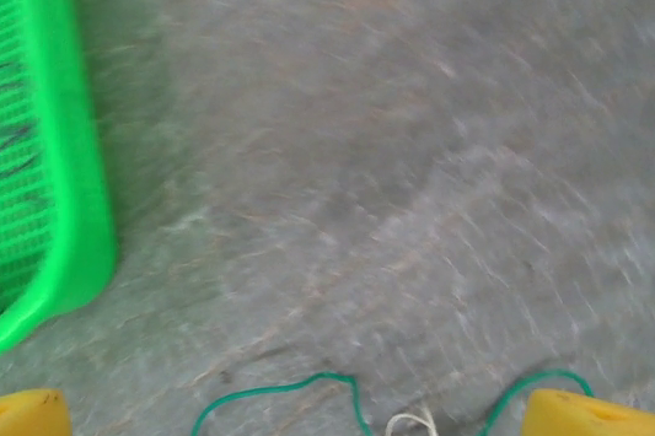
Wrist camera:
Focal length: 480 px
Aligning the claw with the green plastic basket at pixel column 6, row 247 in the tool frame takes 0.201 meters left and 0.083 meters down.
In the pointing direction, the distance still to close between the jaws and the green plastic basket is 0.226 meters.
